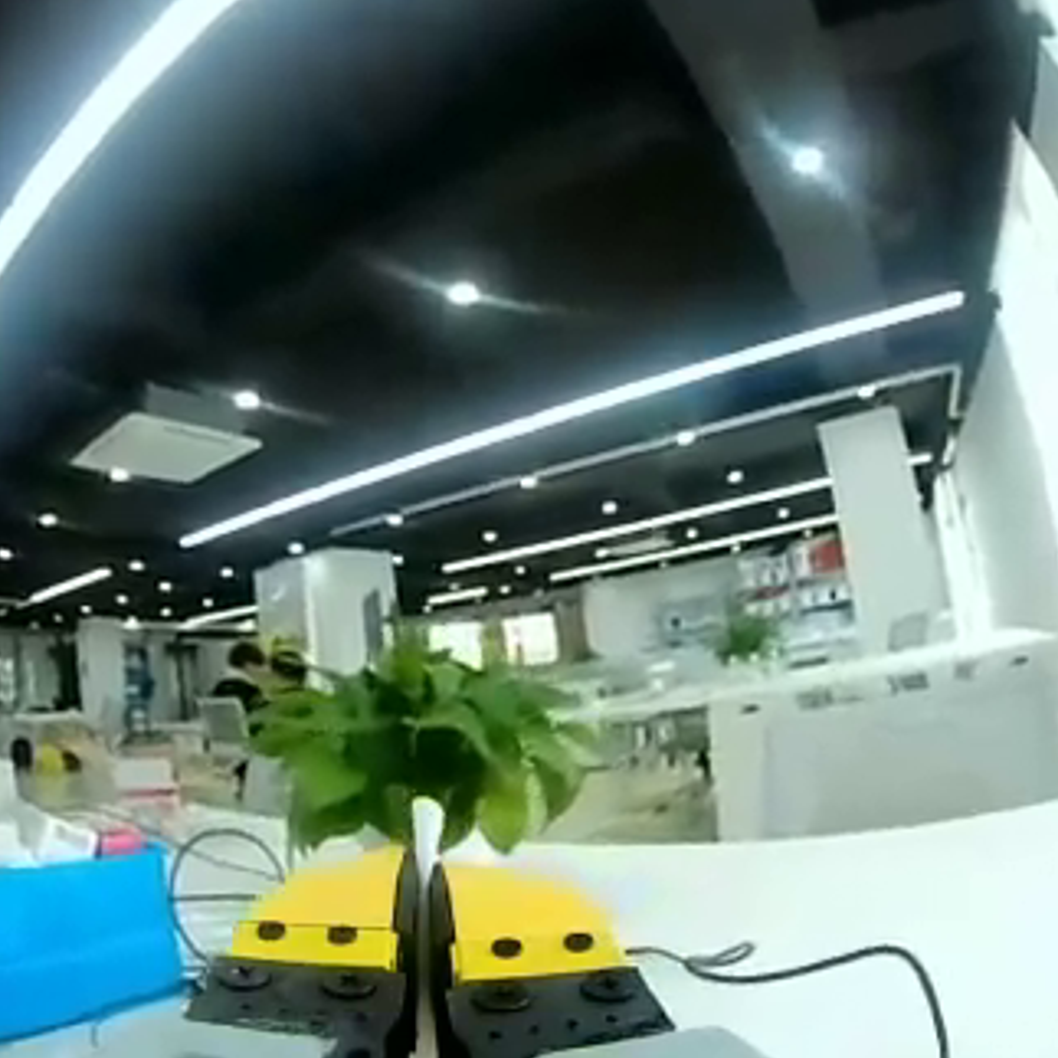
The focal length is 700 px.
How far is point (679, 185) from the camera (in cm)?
251.2
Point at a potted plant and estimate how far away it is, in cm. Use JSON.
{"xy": [427, 728], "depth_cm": 63.2}
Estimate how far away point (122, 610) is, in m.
5.113
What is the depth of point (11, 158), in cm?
186.0
